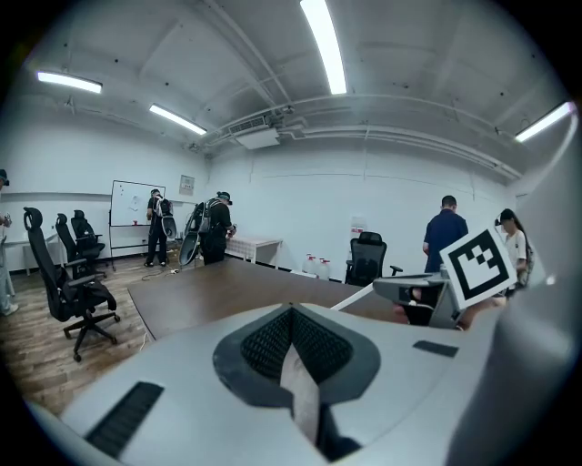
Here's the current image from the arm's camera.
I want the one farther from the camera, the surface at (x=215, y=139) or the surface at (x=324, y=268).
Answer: The surface at (x=215, y=139)
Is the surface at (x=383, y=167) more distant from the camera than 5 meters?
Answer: No
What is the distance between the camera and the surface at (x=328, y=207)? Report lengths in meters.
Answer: 2.79 meters
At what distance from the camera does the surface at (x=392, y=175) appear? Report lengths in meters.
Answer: 2.23 meters
